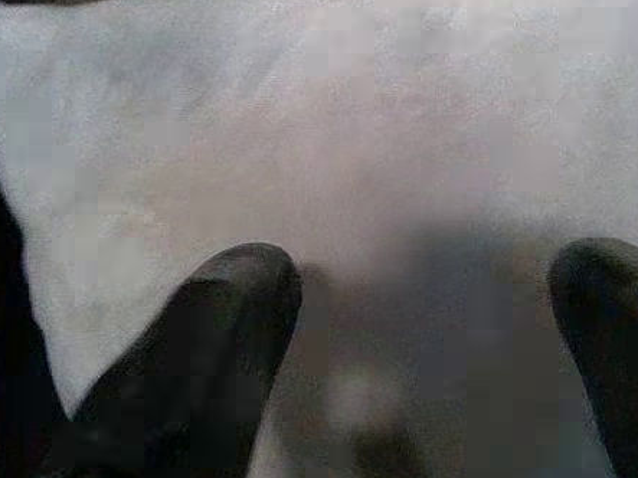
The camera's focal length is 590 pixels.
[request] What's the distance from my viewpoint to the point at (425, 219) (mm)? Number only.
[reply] 133
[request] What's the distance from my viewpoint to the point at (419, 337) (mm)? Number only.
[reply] 127
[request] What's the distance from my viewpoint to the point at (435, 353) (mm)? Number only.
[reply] 125
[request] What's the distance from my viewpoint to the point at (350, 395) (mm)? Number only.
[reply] 128
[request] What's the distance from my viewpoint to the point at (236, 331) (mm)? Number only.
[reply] 75
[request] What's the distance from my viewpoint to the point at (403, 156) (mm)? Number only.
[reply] 136
